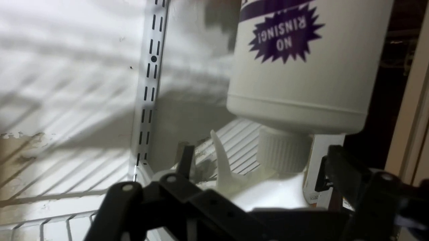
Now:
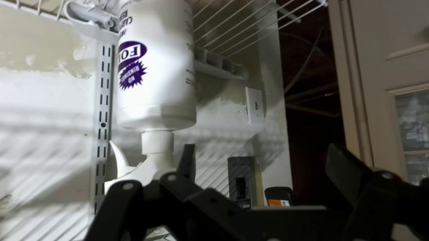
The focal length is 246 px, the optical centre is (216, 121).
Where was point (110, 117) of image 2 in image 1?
[162, 50]
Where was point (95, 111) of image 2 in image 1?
[145, 38]
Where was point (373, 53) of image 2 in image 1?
out of view
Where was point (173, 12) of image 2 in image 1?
out of view
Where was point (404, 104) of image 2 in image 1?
out of view
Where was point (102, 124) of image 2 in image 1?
[153, 58]
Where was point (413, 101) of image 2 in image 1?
out of view
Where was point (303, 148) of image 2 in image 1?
hidden
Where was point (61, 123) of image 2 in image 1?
[102, 48]
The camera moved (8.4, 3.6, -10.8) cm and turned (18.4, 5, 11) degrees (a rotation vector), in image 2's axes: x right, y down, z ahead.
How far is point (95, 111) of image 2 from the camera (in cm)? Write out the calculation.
Same point in image 1: (145, 38)
Lens distortion: small
Corrected for the turn = (145, 38) rotated by (-18.4, -5, -11) degrees = (118, 135)
Parallax in y = 135 − 111 = 24 px
Pixels from centre = 135 − 121 = 14 px
Depth = (focal length × move down − pixels from centre × move ahead) ÷ parallax = (246 × 3.6 − 14 × (-10.8)) ÷ 24 = (885.6 − (-151.2)) ÷ 24 = 1036.8 ÷ 24 = 43.2 cm
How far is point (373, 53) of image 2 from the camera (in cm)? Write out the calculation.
Same point in image 1: out of view, so can't triangulate
Depth ≈ 132.7 cm
